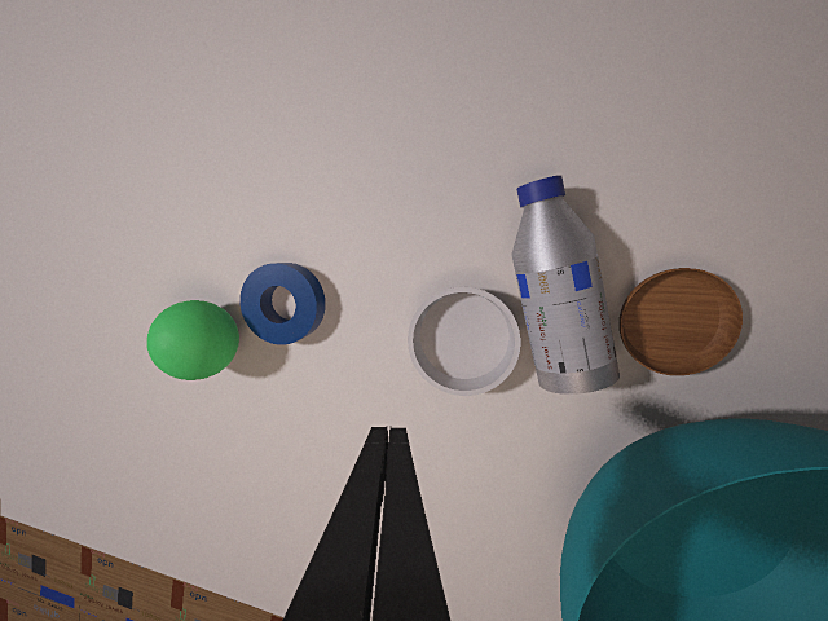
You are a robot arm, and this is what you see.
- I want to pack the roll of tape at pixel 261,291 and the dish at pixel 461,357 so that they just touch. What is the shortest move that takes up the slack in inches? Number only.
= 3.1
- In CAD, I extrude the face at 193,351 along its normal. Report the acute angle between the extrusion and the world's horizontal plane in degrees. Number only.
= 53
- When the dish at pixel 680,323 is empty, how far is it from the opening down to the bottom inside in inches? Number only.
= 0.5
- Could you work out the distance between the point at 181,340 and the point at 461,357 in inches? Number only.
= 8.5
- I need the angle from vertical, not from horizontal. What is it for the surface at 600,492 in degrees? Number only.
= 11
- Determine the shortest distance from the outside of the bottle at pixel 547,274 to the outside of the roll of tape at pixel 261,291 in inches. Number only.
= 6.2
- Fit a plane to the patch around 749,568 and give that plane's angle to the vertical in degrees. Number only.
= 90
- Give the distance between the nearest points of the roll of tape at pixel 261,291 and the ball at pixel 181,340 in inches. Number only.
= 0.4
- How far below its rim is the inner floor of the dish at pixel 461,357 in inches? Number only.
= 0.7
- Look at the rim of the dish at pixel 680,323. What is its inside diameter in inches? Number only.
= 3.0
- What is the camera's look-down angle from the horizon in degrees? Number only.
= 76
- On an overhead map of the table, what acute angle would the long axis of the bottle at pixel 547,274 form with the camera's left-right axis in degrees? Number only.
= 76
